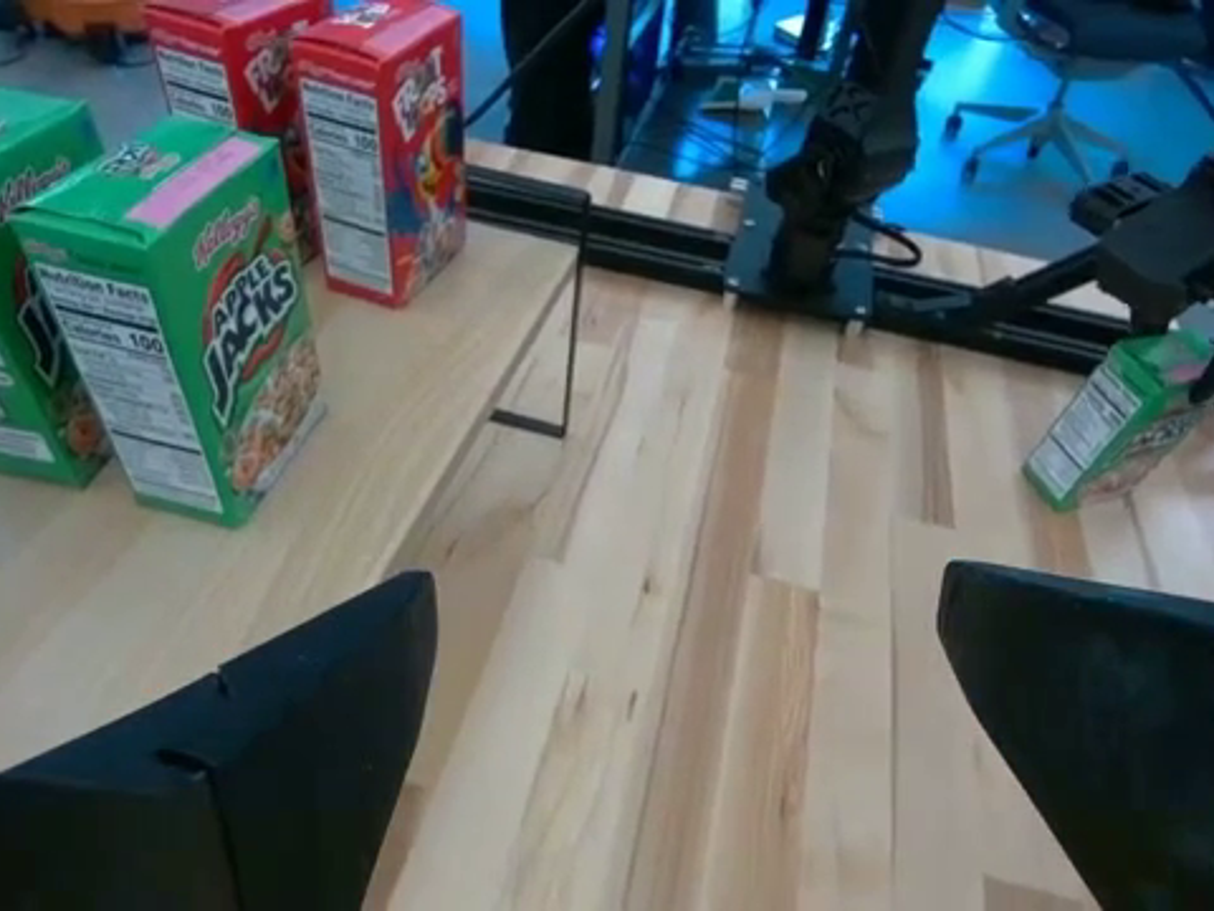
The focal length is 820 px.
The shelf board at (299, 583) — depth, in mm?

290 millimeters.

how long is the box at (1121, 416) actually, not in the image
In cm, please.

14.3 centimeters.

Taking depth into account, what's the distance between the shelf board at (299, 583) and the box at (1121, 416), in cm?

50.2 centimeters.

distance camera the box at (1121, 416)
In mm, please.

522 millimeters.

